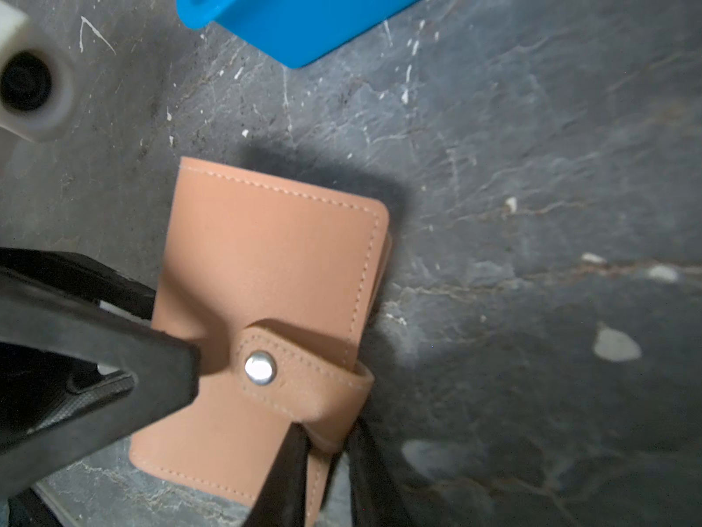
**Question:** How much more depth does the spot at column 76, row 495 have than the snap button seen at column 259, row 369, in centimetres? Answer in JSON.
**Answer:** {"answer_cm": 10.9}

**Question:** How much more depth does the spot at column 128, row 496 have than the card holder seen at column 275, row 255, in centimetres? Answer in JSON.
**Answer:** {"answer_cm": 7.5}

**Question:** How much more depth does the spot at column 361, row 176 have than the spot at column 632, row 328, in centimetres? Answer in JSON.
**Answer:** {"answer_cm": 3.1}

**Question:** Checking: how far is the spot at column 370, row 22 from my camera right now, in centimetres? Answer in JSON.
**Answer:** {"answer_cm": 9.5}

**Question:** Along the viewing direction, how far away is the spot at column 264, row 243, in centimetres? Answer in JSON.
**Answer:** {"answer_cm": 8.8}

